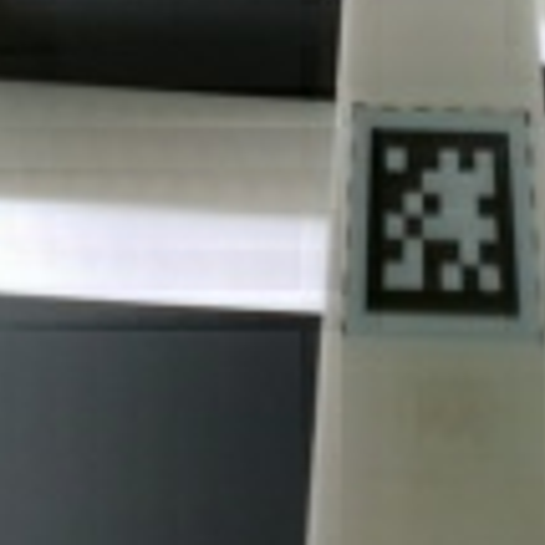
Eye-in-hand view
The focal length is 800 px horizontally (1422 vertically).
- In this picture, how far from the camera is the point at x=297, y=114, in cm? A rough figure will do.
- Approximately 23 cm.
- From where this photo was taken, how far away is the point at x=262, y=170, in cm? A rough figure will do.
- That's 23 cm.
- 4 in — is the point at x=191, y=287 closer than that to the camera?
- no
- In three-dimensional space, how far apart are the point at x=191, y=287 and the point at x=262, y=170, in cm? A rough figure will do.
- Roughly 3 cm in a straight line.
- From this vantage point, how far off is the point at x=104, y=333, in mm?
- Looks like 296 mm.
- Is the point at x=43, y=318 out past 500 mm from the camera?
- no
